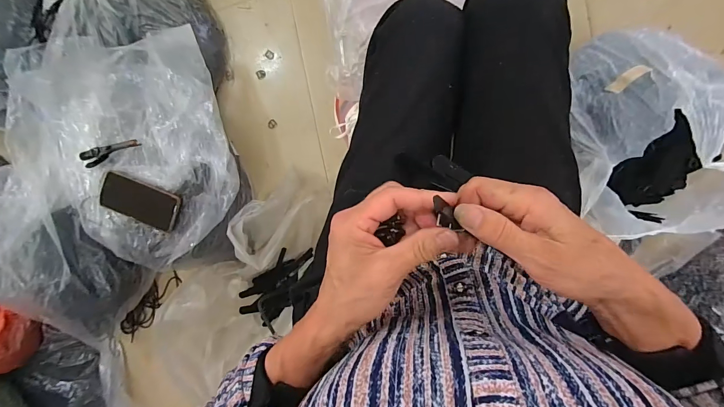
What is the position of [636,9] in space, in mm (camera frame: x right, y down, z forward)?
(543, -384, 670)

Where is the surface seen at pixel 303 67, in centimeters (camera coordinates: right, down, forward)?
(-13.9, -32.2, 79.7)

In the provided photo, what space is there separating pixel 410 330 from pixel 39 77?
2.866ft

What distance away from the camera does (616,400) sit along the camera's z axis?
0.171m

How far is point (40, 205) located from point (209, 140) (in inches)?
16.08

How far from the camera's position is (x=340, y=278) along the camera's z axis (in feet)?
0.756

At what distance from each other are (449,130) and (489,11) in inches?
4.57

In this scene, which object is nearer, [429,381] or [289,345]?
[429,381]

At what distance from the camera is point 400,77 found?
34.4 centimetres

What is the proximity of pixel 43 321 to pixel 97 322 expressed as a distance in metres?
0.154

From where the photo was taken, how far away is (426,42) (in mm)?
335

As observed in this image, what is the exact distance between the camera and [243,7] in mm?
808

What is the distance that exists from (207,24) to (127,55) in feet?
0.747

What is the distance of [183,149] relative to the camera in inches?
25.47

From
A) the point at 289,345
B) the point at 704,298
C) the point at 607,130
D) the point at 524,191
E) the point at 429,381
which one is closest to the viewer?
the point at 429,381

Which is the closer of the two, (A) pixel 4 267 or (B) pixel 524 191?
(B) pixel 524 191

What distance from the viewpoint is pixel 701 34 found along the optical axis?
0.669m

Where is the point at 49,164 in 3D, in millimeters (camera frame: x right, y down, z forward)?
(-674, -85, 725)

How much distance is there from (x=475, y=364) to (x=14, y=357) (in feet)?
3.758

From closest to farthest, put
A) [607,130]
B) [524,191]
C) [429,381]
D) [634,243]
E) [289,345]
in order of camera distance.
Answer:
1. [429,381]
2. [524,191]
3. [289,345]
4. [607,130]
5. [634,243]

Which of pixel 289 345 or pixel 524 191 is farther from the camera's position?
pixel 289 345

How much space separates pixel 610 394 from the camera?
174 millimetres

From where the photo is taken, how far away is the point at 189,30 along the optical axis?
0.689m
